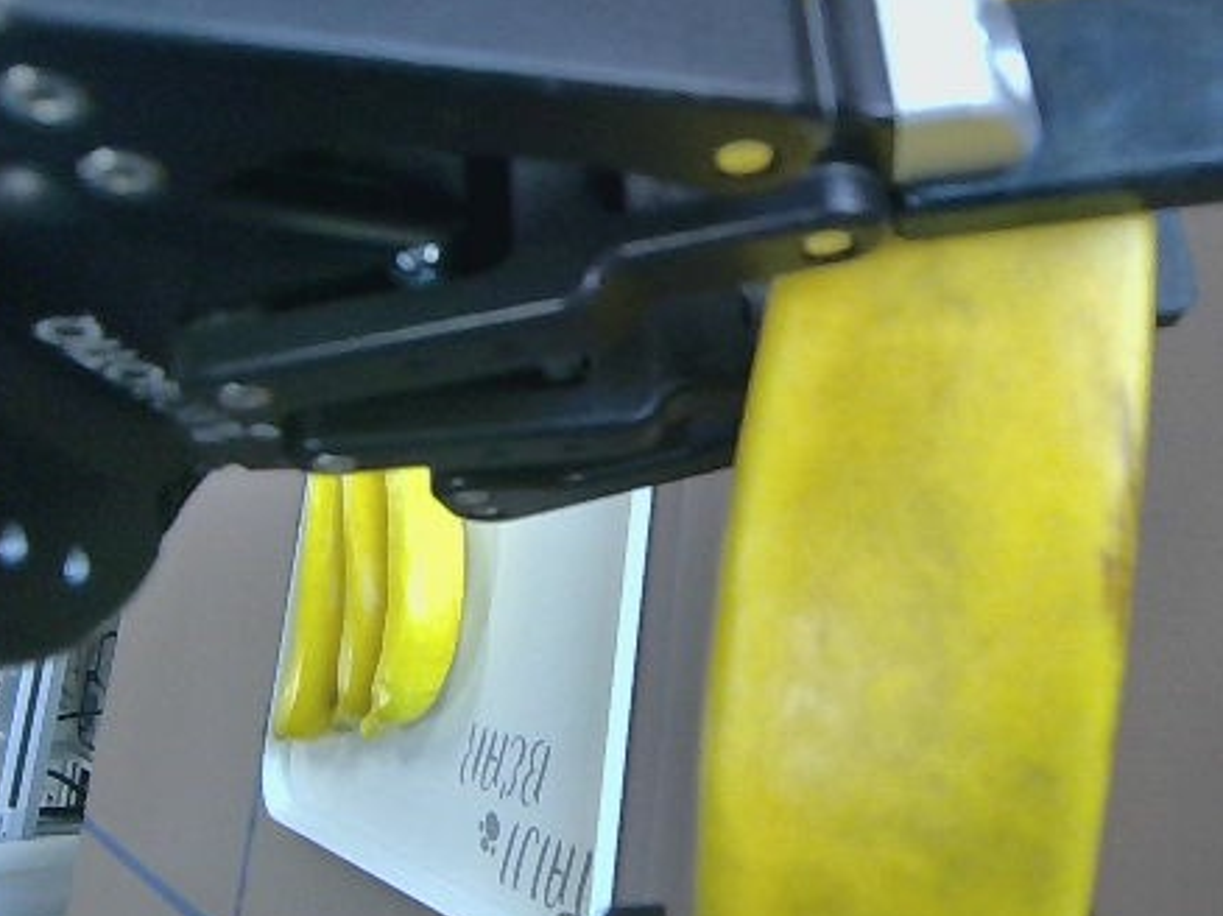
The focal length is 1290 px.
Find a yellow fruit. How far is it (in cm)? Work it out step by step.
Position in the image: (425, 537)
Opposite edges: (387, 602), (462, 609)
Size in the image = √((462 − 387)² + (609 − 602)²) = 75 px
True size ≈ 3.8 cm
Depth = focal length × true size ÷ size in the image = 1290 × 3.8 ÷ 75 = 65.4 cm
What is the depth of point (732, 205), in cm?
11.7
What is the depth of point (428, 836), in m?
0.65
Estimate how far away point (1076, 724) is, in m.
0.11
